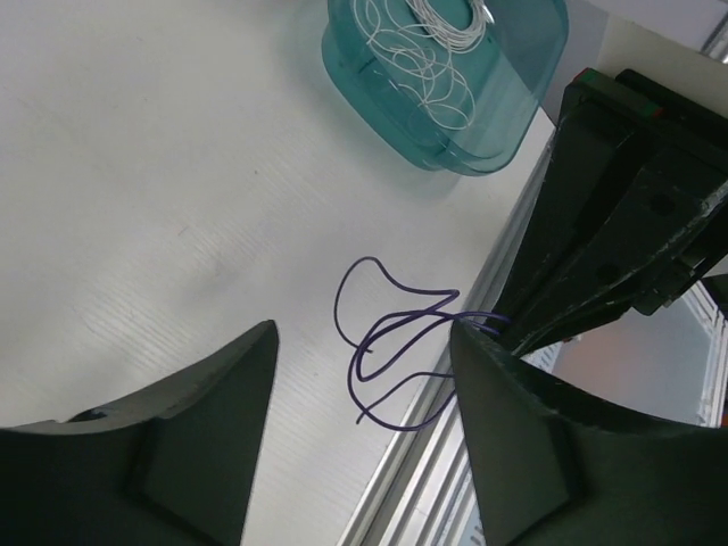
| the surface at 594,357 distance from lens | 62.9 cm |
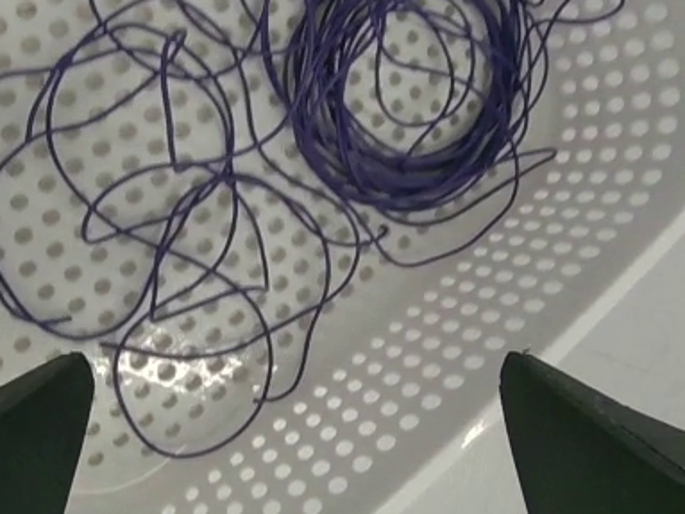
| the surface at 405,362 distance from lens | 28.7 cm |
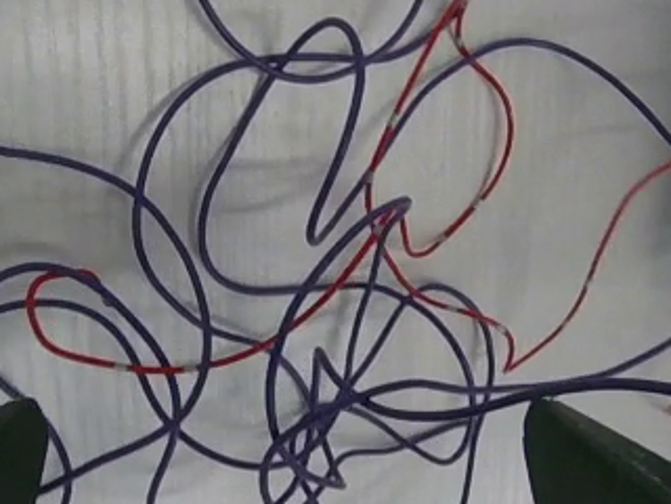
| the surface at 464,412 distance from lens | 24.5 cm |
